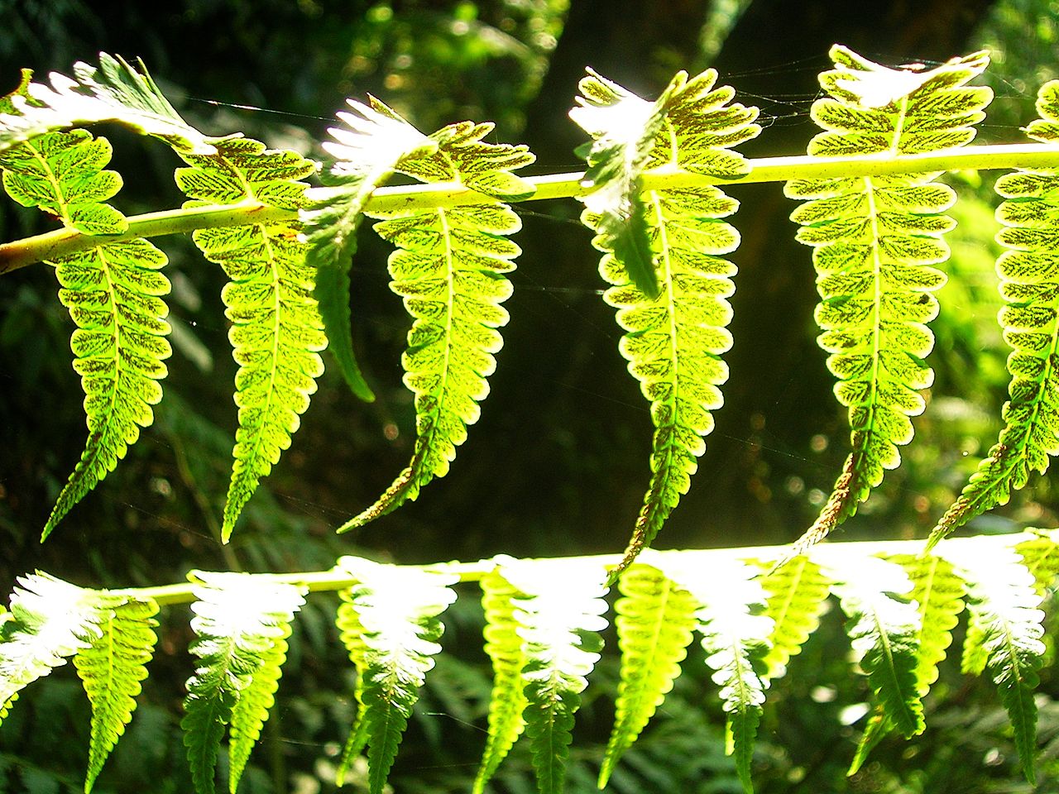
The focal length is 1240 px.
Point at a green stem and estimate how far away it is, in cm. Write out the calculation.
Position in the image: (610, 562)
Endpoints: (114, 593), (1055, 536)
Span in the image = sqrt((1055 - 114)^2 + (593 - 536)^2) = 943 px
Real span: about 20.9 cm
Distance = focal length * real span / span in the image = 1240 * 20.9 / 943 = 27.5 cm
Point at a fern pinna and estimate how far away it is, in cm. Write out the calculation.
Position in the image: (668, 260)
Endpoints: (650, 540), (663, 91)
Span in the image = sqrt((663 - 650)^2 + (540 - 91)^2) = 449 px
Real span: about 9.2 cm
Distance = focal length * real span / span in the image = 1240 * 9.2 / 449 = 25.4 cm
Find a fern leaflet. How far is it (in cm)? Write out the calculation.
Position in the image: (879, 252)
Endpoints: (824, 536), (896, 70)
Span in the image = sqrt((896 - 824)^2 + (536 - 70)^2) = 472 px
Real span: about 9.7 cm
Distance = focal length * real span / span in the image = 1240 * 9.7 / 472 = 25.5 cm
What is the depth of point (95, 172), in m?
0.247
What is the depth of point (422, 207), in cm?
25.0
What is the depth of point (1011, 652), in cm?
25.3
